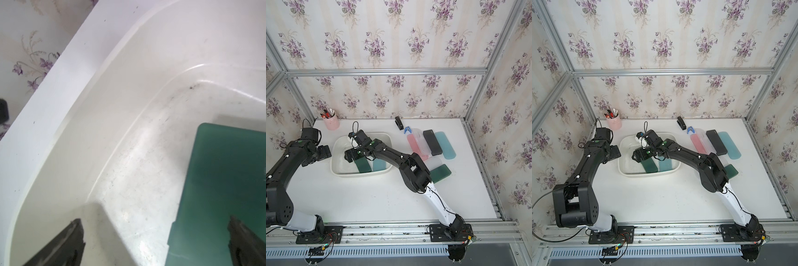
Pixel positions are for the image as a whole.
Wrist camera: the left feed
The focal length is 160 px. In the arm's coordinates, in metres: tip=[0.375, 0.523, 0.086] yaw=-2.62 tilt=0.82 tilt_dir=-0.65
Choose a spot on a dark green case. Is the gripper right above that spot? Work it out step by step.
Dark green case: at (230, 181)
Where the gripper would land: (177, 217)
Offset right in the picture ≈ 0.045 m
Offset up in the picture ≈ 0.027 m
Picture right, in the arm's axes = (cos(yaw), sin(yaw)) = (cos(-2.62), sin(-2.62)) = (-0.867, -0.498)
Picture up, in the arm's axes = (-sin(yaw), cos(yaw)) = (0.498, -0.867)
Move = offset right × picture right + offset up × picture up = 0.045 × (-0.867, -0.498) + 0.027 × (0.498, -0.867) = (-0.026, -0.046) m
New position = tip + move = (0.375, 0.523) + (-0.026, -0.046) = (0.349, 0.477) m
Length of the move = √((-0.026)² + (-0.046)²) = 0.053 m
Lined up (within 0.02 m)? 0.053 ≥ 0.02, so no
